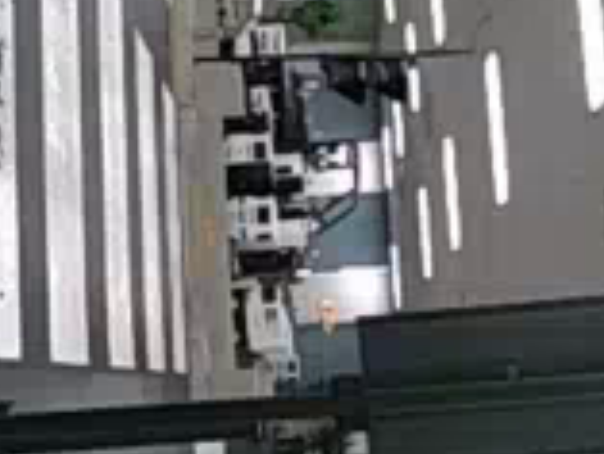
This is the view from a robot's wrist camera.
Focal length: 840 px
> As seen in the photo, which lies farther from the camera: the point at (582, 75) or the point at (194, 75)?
point at (194, 75)
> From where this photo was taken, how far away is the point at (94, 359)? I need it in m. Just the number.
3.96
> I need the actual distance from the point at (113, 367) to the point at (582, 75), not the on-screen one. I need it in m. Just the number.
3.14
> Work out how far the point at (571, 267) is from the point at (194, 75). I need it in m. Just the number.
3.68
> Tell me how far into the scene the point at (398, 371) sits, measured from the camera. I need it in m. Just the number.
1.72
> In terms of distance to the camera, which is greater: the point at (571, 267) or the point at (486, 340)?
point at (571, 267)
